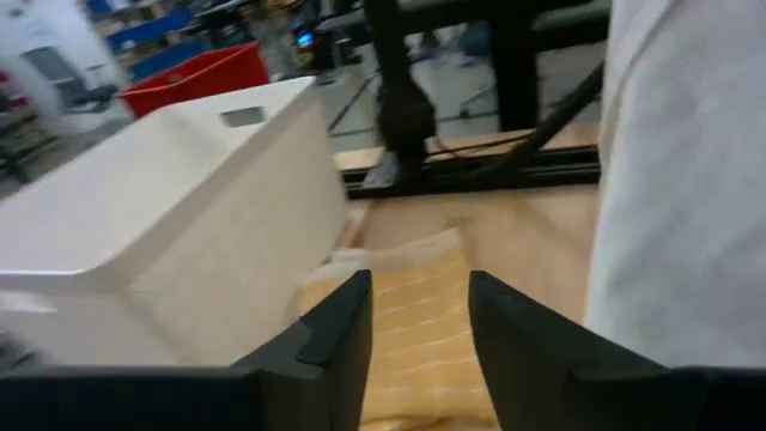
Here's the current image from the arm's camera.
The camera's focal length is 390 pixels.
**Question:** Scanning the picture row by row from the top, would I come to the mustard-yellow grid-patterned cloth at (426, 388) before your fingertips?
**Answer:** no

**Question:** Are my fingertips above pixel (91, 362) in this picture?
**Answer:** yes

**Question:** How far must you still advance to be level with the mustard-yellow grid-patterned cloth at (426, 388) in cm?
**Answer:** 16.7 cm

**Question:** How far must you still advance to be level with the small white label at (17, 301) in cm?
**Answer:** 18.3 cm

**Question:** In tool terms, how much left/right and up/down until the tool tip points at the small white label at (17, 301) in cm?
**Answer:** left: 32.2 cm / down: 12.0 cm

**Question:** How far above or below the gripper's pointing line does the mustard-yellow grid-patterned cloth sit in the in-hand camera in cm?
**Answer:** down: 19.6 cm

